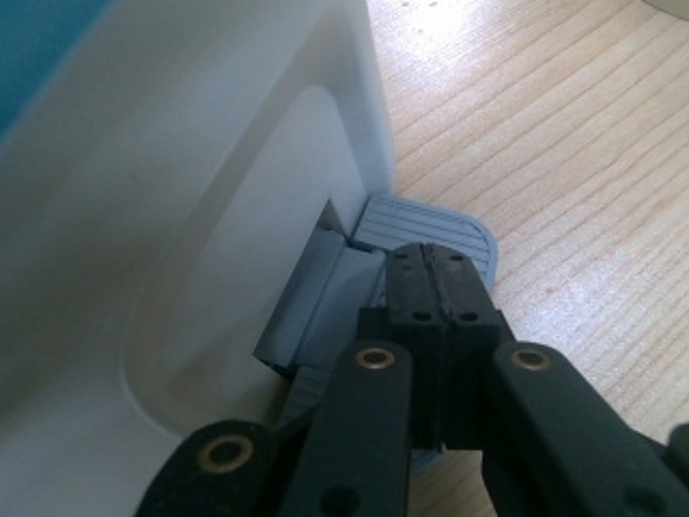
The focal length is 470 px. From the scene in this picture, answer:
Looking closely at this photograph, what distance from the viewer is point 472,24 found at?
176 mm

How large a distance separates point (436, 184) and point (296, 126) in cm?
6.8

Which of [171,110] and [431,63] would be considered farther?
[431,63]

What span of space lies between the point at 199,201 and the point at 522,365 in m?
0.052

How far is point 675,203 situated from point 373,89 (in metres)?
0.088

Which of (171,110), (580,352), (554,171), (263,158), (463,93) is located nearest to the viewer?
(171,110)

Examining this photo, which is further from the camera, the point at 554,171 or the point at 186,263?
the point at 554,171

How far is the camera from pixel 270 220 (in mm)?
89

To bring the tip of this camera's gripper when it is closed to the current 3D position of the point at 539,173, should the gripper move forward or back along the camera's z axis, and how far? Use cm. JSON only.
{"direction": "forward", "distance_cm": 2.4}

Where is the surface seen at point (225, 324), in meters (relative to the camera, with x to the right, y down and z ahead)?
(-0.021, 0.012, 0.086)

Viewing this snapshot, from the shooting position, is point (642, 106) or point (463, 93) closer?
point (642, 106)

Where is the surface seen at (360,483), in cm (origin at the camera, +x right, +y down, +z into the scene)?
(0.2, 2.3, 4.8)

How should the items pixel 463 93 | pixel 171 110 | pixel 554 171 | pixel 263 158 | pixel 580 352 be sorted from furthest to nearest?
pixel 463 93, pixel 554 171, pixel 580 352, pixel 263 158, pixel 171 110

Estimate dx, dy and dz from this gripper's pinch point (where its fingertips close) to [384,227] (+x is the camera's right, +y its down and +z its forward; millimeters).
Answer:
(-7, -16, 13)

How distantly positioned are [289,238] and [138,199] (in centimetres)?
4.5

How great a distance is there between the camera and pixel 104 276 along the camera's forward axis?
0.056m

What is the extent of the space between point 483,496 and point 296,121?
0.288ft

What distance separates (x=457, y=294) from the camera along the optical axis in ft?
0.267

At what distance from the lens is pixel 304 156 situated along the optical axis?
0.308 feet

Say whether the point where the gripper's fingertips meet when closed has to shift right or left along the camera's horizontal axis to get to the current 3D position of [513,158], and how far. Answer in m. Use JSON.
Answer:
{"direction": "right", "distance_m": 0.035}

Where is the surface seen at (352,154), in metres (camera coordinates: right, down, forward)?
(0.002, -0.025, 0.113)

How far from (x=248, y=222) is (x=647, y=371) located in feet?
0.312

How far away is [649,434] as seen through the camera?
3.84 inches

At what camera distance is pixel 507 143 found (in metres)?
0.145

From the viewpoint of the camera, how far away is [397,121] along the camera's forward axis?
0.161m

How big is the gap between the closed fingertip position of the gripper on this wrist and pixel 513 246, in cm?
3.5

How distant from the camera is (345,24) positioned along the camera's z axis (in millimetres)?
85
